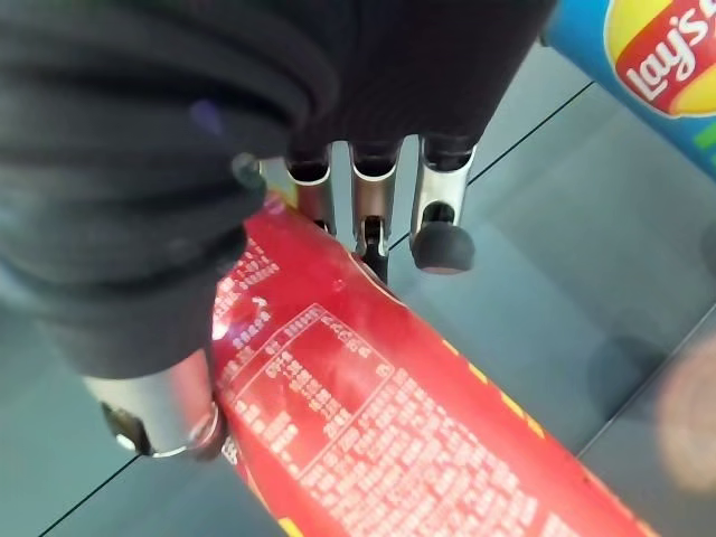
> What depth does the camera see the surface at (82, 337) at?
5.3 centimetres.
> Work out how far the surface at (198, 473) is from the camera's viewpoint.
That's 24.5 centimetres.
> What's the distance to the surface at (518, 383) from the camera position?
It's 25.7 centimetres away.
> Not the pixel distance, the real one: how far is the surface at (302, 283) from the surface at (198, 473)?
The distance is about 21.5 centimetres.
